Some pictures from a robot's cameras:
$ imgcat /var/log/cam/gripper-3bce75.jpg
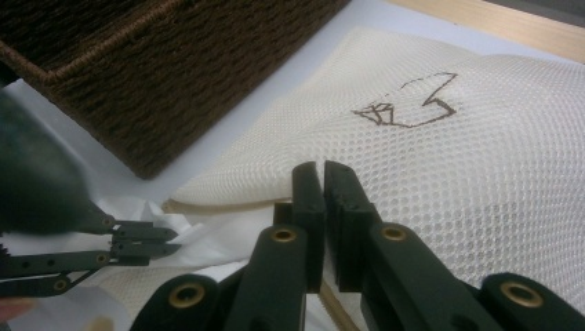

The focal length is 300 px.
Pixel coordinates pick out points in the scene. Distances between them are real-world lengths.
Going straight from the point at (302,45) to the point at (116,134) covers 22 cm.
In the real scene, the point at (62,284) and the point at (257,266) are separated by 18 cm, point to point.
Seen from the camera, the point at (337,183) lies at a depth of 9 cm.
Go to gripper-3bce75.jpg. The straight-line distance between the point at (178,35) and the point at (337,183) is 19 cm.
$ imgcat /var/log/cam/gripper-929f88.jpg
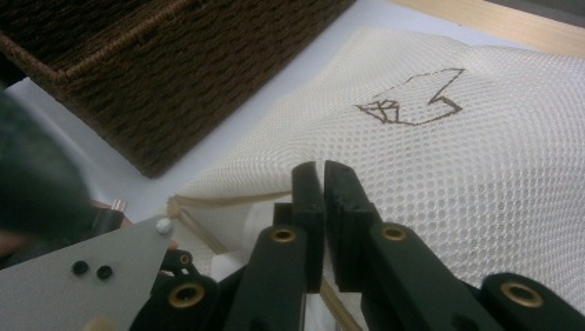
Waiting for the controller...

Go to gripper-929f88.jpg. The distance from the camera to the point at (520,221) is 13 cm.
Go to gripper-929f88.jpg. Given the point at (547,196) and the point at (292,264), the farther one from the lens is the point at (547,196).
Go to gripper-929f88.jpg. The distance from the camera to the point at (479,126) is 16 cm.
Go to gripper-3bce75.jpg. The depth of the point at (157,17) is 20 cm.
